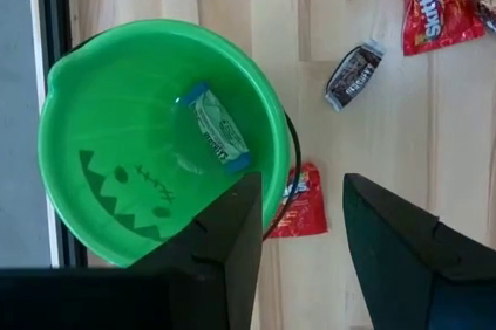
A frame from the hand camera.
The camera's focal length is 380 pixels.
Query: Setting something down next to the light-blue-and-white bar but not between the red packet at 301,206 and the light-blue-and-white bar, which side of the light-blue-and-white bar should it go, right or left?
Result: left
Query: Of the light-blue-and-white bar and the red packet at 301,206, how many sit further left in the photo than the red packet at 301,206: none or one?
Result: one
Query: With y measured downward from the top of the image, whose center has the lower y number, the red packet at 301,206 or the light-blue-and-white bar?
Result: the light-blue-and-white bar
